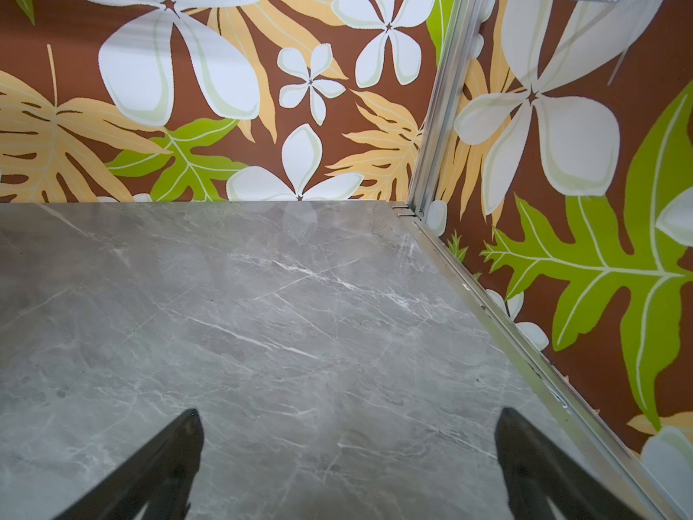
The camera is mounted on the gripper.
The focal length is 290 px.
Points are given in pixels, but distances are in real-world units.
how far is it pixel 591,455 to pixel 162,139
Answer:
Close to 56.0 centimetres.
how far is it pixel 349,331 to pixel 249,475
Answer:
Close to 12.9 centimetres.
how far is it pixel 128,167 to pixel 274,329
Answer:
Close to 34.1 centimetres.
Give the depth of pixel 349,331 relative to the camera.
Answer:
It's roughly 27.3 centimetres from the lens.
